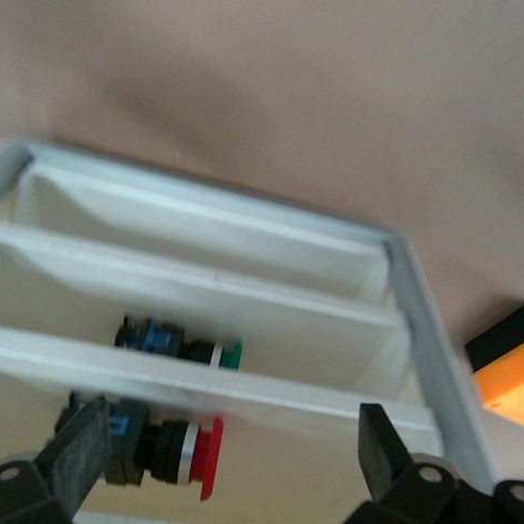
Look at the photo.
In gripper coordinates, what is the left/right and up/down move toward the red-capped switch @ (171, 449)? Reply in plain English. To line the gripper up with the red-capped switch @ (171, 449) in its own frame, it should move 3.2 centimeters to the left and 2.7 centimeters down.
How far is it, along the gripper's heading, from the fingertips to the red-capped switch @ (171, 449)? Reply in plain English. Projected onto the approach axis, the distance from the fingertips to the red-capped switch @ (171, 449) comes to 3.2 centimeters.
